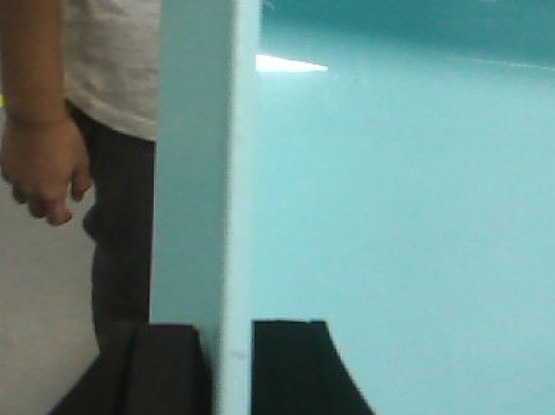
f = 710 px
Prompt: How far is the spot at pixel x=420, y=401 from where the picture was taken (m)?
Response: 0.230 m

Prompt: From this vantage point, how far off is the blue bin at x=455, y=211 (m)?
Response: 0.239 m

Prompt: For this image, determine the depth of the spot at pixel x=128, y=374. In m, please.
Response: 0.098 m

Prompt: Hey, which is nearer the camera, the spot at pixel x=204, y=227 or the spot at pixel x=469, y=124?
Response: the spot at pixel x=204, y=227

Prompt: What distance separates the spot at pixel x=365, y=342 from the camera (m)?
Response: 0.228 m

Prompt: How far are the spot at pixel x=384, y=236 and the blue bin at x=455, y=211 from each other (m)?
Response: 0.026 m

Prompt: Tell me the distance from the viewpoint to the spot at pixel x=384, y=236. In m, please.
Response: 0.232 m

